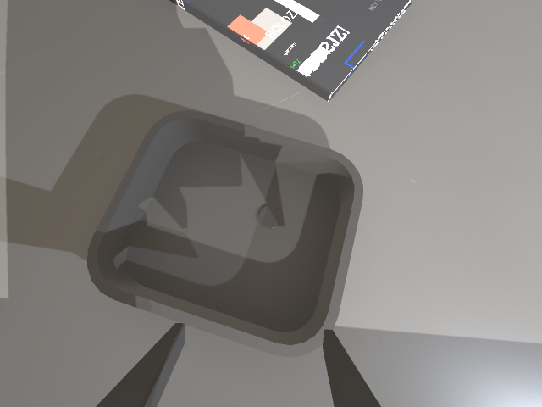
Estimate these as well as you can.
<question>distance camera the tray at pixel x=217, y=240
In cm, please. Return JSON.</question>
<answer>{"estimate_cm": 18.5}</answer>
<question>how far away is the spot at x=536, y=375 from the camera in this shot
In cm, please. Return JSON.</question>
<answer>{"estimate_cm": 16.7}</answer>
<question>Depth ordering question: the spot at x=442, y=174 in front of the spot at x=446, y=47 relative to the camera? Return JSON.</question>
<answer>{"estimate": true}</answer>
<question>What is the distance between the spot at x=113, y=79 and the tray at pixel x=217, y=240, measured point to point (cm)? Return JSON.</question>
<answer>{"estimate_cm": 18.4}</answer>
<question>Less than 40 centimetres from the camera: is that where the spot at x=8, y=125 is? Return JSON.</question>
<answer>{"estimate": true}</answer>
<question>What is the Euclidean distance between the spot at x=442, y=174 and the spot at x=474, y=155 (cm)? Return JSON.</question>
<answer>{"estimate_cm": 3.7}</answer>
